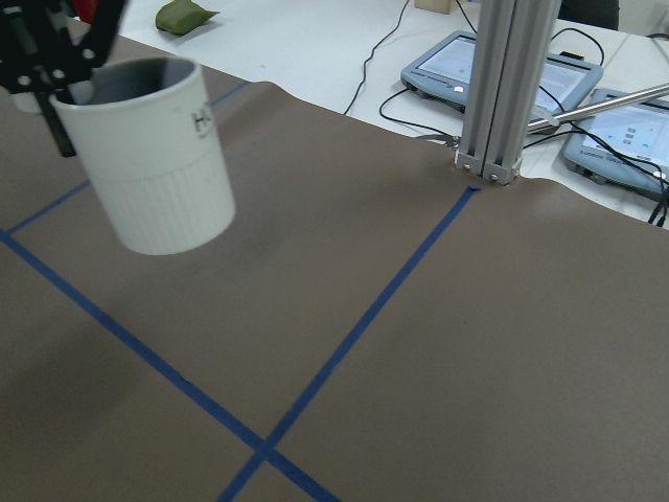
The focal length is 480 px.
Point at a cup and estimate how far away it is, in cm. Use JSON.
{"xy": [144, 136], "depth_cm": 30.5}
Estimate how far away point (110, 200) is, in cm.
33.6
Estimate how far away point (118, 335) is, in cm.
43.9
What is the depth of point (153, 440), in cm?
36.9
